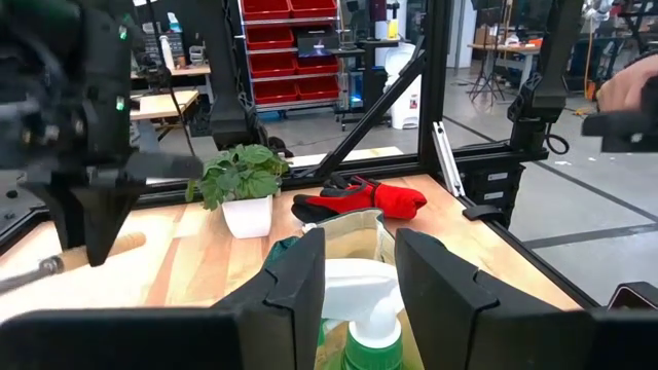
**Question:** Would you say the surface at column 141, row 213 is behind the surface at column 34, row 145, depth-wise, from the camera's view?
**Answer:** yes

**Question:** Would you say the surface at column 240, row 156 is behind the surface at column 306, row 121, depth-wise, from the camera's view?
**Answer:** no

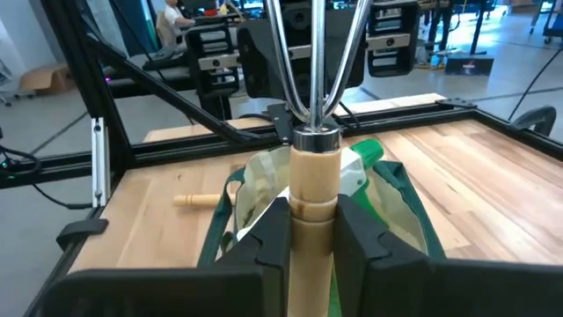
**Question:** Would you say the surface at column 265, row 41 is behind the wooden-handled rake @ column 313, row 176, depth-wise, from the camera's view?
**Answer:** yes

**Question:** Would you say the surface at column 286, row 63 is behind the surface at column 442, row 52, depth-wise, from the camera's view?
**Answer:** no

